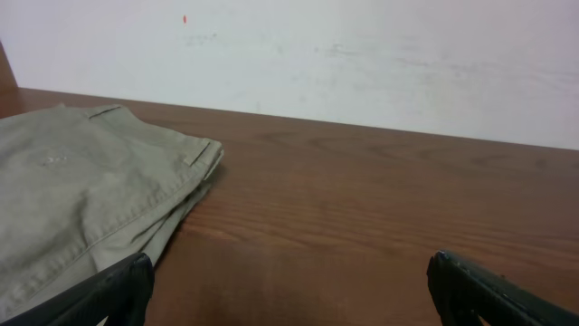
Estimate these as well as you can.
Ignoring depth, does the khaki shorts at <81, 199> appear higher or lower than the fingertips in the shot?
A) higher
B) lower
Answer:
A) higher
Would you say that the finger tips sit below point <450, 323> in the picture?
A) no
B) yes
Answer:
A) no
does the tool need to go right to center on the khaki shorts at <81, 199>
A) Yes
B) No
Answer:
B) No
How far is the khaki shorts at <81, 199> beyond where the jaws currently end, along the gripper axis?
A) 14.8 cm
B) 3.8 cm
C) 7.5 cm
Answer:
A) 14.8 cm
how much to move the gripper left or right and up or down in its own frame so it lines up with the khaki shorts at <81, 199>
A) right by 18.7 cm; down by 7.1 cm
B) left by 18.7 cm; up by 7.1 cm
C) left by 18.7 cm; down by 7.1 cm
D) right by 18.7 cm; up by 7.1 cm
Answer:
C) left by 18.7 cm; down by 7.1 cm
